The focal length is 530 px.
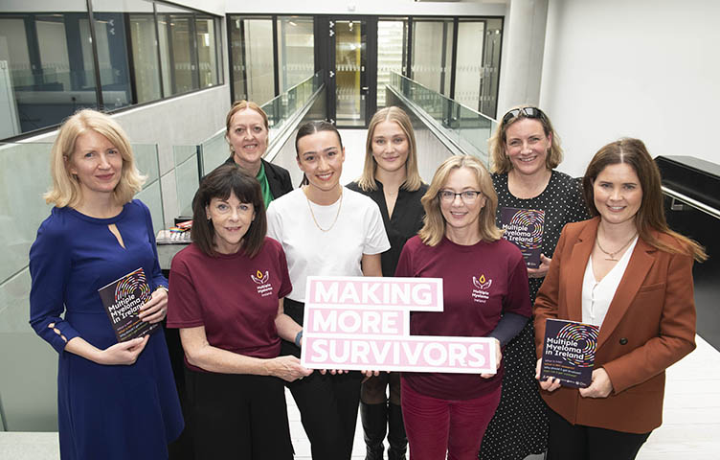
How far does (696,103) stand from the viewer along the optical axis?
235 inches

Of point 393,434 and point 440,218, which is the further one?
point 393,434

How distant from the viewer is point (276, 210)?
2.27 metres

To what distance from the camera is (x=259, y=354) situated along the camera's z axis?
2008mm

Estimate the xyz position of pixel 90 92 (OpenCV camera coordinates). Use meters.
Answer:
(-3.58, -1.83, 7.04)

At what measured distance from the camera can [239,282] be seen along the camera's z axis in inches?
77.0

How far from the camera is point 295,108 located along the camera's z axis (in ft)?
32.5

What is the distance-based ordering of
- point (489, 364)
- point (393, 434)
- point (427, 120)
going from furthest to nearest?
point (427, 120) → point (393, 434) → point (489, 364)

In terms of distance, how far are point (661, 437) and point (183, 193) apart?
3.47 meters

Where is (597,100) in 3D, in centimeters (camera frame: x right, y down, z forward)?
(385, -210, 858)

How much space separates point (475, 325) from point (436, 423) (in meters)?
0.43

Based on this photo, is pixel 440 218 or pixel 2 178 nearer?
pixel 440 218

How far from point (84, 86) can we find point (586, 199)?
6.77 m

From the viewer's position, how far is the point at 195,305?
1912mm

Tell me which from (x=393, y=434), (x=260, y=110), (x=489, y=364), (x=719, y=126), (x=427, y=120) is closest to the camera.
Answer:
(x=489, y=364)

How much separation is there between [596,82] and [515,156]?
730 centimetres

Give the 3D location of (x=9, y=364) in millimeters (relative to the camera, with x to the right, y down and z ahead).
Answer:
(-2104, 806, 3176)

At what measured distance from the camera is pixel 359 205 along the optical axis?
2297 mm

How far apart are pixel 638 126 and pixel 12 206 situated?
7.24m

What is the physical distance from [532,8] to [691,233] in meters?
7.47

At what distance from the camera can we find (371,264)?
233 centimetres

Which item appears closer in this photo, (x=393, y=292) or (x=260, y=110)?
(x=393, y=292)

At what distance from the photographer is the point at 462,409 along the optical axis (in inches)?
82.1
